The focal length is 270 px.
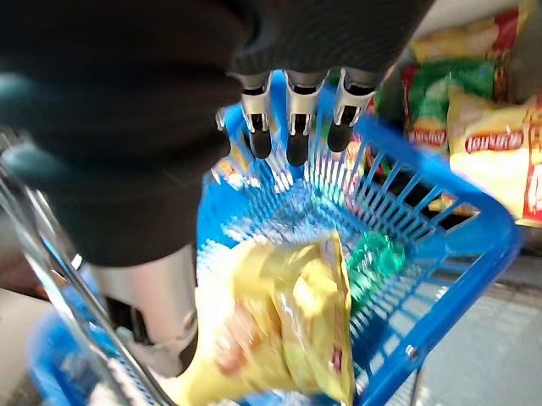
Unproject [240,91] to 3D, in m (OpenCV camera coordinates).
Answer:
(-0.005, -0.033, 0.070)

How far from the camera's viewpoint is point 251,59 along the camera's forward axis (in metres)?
0.08

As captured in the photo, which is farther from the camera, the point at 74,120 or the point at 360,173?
the point at 360,173

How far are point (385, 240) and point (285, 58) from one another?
0.37 meters

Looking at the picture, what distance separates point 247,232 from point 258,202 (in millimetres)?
55

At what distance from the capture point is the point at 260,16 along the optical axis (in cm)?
6.3

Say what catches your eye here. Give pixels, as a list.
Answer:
- small green pack (377, 254)

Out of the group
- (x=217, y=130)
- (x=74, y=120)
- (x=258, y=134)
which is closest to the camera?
(x=74, y=120)

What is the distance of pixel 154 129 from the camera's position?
54 millimetres

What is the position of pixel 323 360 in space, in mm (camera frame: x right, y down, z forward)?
(63, 139, 256)

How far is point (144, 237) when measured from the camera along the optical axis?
0.239 feet

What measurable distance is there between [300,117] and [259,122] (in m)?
0.03

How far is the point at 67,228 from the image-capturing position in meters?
0.07

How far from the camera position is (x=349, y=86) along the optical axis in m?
0.12

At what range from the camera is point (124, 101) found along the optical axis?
49 millimetres

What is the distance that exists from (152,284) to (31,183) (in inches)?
1.61

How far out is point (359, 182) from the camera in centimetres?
37.8

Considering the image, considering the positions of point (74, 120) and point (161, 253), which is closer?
point (74, 120)
